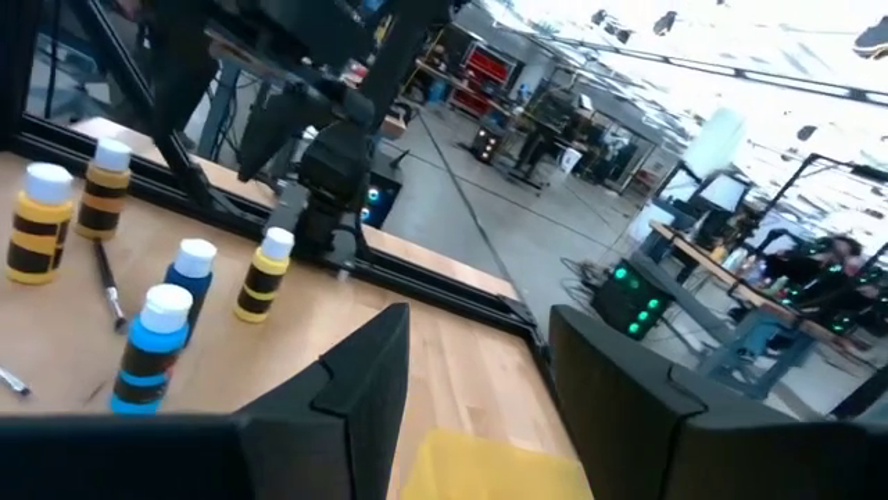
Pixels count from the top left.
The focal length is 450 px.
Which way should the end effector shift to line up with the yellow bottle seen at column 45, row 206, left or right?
left
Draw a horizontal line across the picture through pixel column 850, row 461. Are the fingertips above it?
yes
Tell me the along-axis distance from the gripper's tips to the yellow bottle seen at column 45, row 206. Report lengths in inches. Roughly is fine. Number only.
9
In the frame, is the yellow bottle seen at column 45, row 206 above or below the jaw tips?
above
